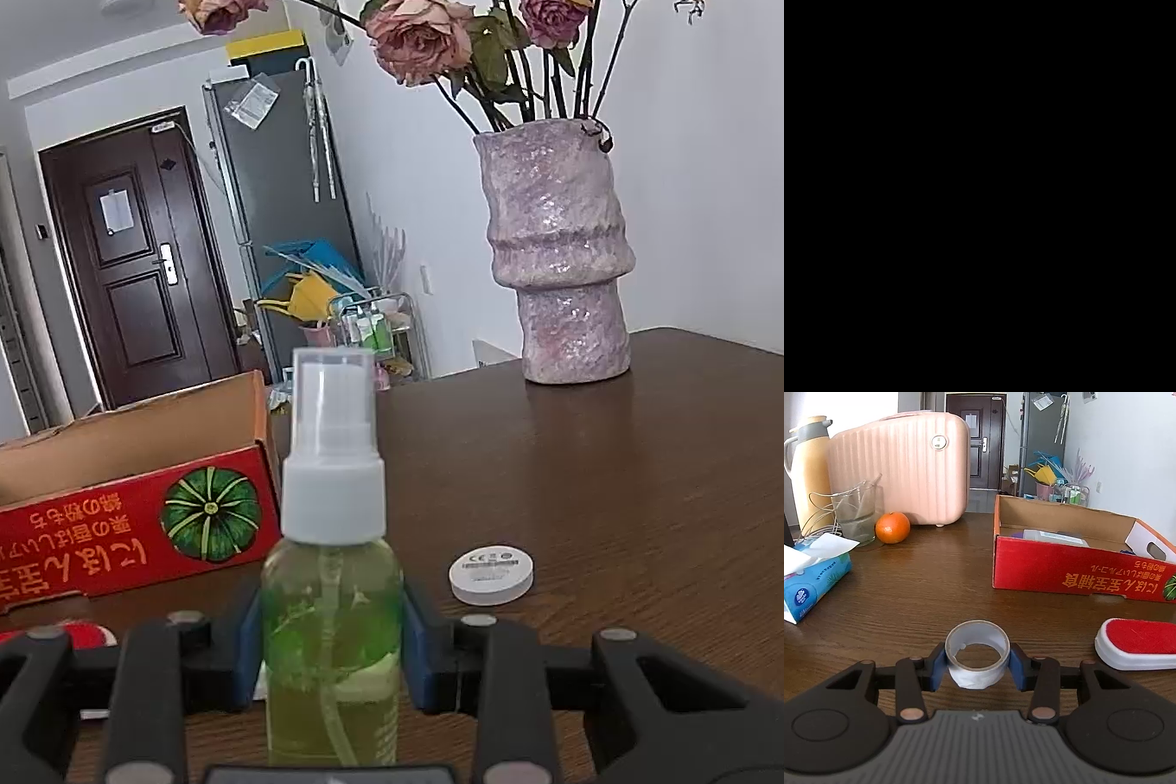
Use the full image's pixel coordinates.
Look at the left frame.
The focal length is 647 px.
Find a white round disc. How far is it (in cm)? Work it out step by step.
Pixel: (492, 574)
Edge pixels: (447, 580), (535, 572)
Size in pixels = √((535 − 447)² + (580 − 572)²) = 88 px
True size ≈ 4.1 cm
Distance from the camera = focal length × true size / size in pixels = 647 × 4.1 / 88 = 30.1 cm
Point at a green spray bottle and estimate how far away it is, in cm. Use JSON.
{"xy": [332, 593], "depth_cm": 11.3}
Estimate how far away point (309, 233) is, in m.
2.998
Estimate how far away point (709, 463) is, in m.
0.353
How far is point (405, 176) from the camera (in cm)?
181.3
